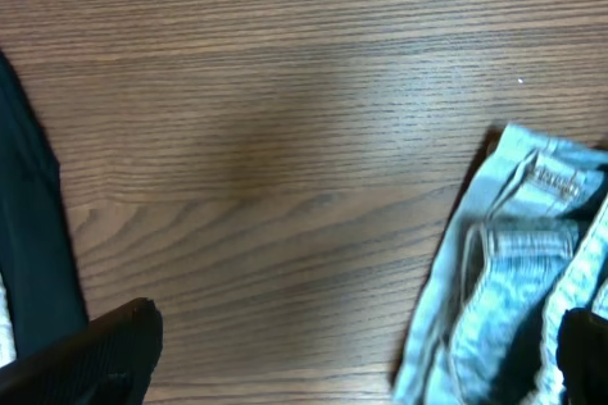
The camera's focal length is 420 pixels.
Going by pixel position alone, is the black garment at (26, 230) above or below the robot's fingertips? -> above
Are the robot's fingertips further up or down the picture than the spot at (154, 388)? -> up
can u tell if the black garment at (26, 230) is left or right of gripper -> left
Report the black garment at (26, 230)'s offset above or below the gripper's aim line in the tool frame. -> 7.0 cm down
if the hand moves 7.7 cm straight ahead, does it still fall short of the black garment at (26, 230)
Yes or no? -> yes
